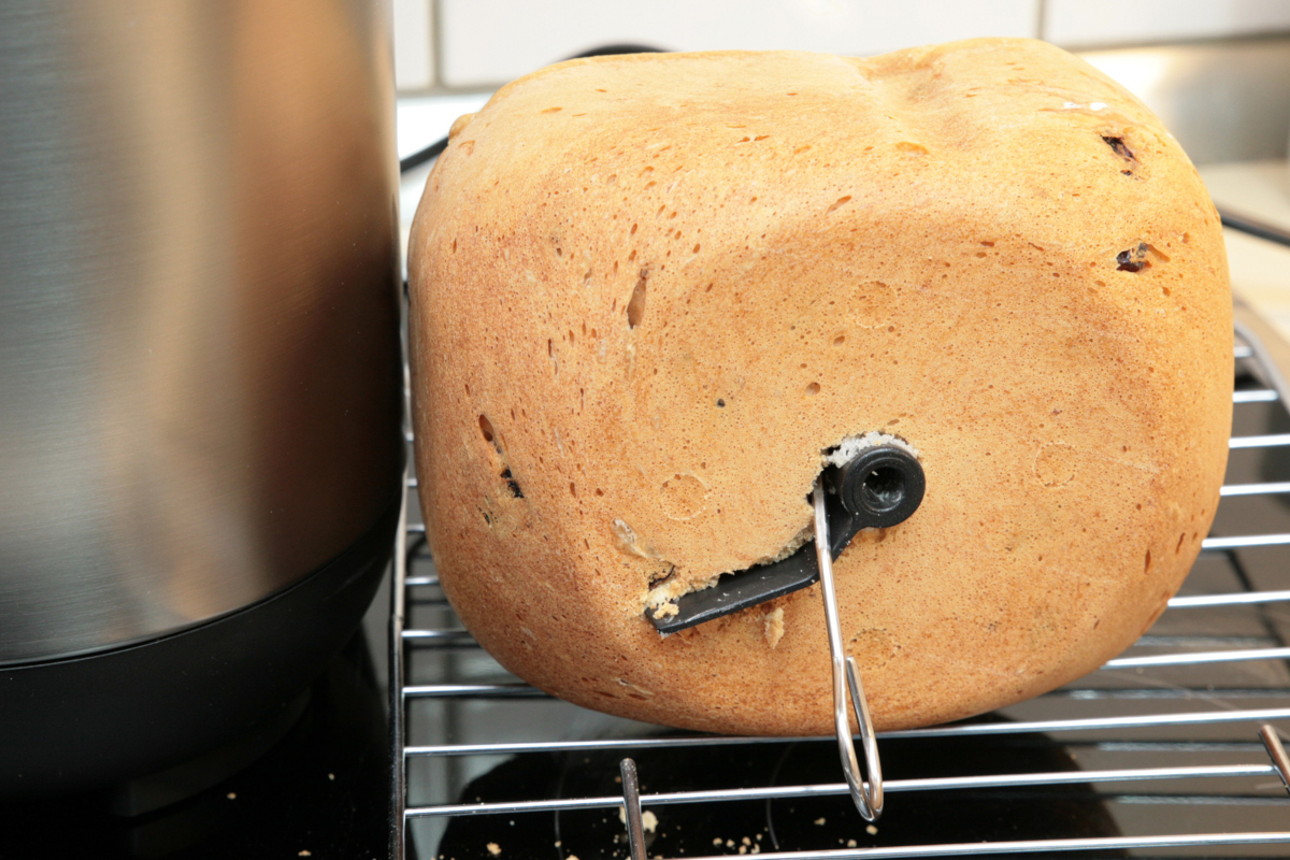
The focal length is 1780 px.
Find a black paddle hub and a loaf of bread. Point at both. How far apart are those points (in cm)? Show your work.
Black paddle hub: pixel (846, 510), depth ≈ 38.9 cm
Loaf of bread: pixel (804, 335), depth ≈ 38.7 cm
Offset in the image plane ≈ 3.9 cm
Depth offset = 38.9 - 38.7 = 0.2 cm
Distance = sqrt(offset in the image plane^2 + depth offset^2) = sqrt(3.9^2 + 0.2^2) = 3.9 cm
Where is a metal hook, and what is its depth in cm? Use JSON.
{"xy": [843, 684], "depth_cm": 37.2}
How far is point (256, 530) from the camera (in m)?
0.386
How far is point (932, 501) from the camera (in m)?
0.401
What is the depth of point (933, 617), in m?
0.411
